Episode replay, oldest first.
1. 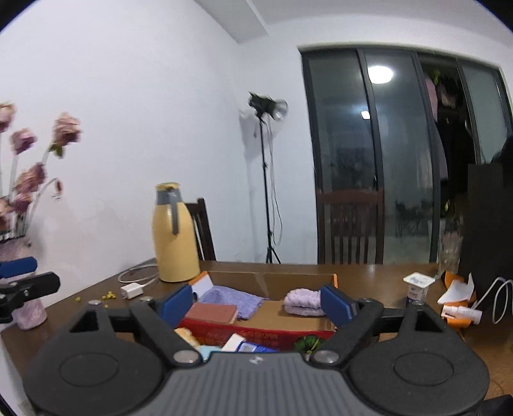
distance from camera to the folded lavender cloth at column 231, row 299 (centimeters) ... 52.4
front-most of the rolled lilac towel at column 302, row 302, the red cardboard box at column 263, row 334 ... red cardboard box
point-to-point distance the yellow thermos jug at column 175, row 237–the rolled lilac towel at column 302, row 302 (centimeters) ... 42.6
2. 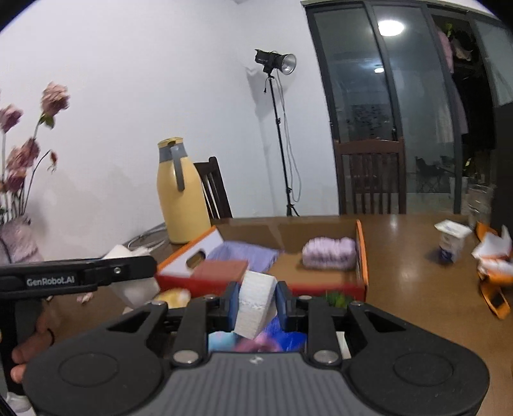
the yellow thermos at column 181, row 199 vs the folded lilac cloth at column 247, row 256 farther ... yellow thermos
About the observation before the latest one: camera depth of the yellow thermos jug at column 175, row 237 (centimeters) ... 69.2
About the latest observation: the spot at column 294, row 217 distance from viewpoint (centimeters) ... 75.2
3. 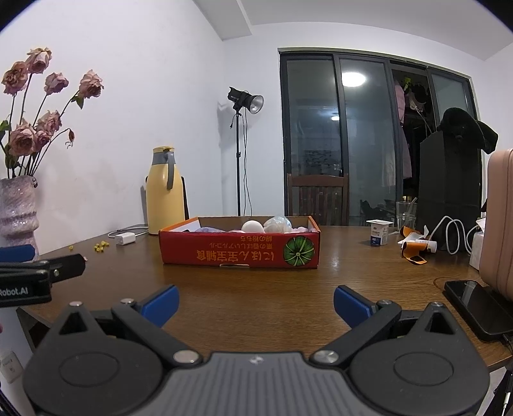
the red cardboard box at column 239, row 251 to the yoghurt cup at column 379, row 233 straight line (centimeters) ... 38.8
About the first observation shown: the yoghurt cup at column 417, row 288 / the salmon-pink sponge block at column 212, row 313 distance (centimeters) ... 44.1
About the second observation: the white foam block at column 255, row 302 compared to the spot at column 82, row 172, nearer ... white foam block at column 255, row 302
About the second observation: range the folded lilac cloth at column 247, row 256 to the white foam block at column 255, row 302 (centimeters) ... 34.4
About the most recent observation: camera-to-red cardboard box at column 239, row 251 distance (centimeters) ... 45.2
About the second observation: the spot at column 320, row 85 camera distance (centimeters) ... 164.2
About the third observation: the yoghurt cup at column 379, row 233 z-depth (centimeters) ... 58.4
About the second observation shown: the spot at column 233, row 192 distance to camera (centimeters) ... 158.3
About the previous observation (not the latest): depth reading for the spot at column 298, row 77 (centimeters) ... 166.7
